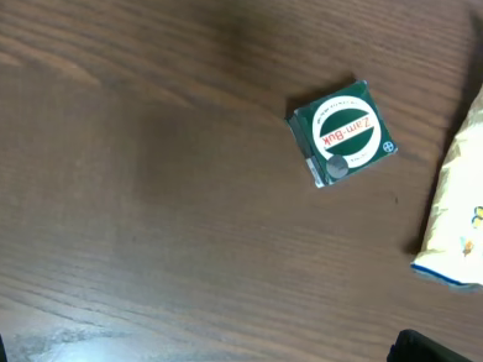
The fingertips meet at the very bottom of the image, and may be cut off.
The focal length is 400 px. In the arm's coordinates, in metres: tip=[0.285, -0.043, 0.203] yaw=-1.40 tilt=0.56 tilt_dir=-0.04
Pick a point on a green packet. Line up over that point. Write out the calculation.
Green packet: at (344, 138)
Where the gripper would land: (156, 281)
Error right in the picture ≈ 0.139 m
Error up in the picture ≈ 0.110 m
Picture right, in the arm's axes = (cos(yaw), sin(yaw)) = (cos(-1.40), sin(-1.40)) = (0.170, -0.985)
Picture up, in the arm's axes = (-sin(yaw), cos(yaw)) = (0.985, 0.170)
Move = error right · picture right + error up · picture up = 0.139 · (0.170, -0.985) + 0.110 · (0.985, 0.170) = (0.132, -0.118) m
Goal = tip + move = (0.285, -0.043) + (0.132, -0.118) = (0.417, -0.161) m
Length of the move = √(0.132² + (-0.118)²) = 0.177 m
Lined up already (within 0.02 m)? 0.177 ≥ 0.02, so no
